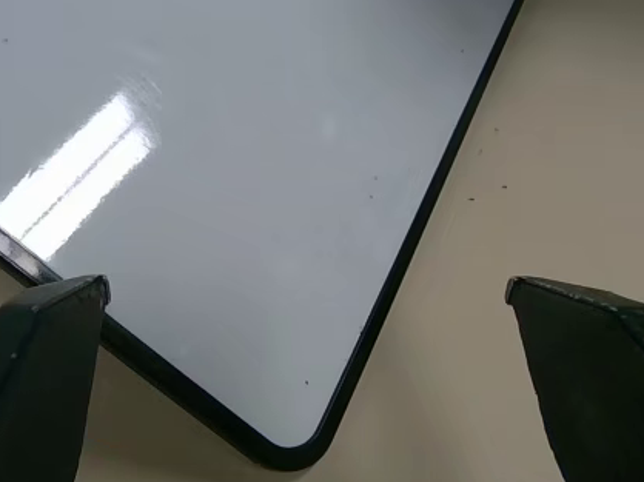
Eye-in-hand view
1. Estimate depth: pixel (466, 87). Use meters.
0.215 m
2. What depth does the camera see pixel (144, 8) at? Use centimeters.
15.3 cm
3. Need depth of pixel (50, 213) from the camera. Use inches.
4.8 in
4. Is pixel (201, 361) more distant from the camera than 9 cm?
yes
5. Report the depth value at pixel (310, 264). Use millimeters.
154 mm
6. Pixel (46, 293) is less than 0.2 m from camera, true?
yes
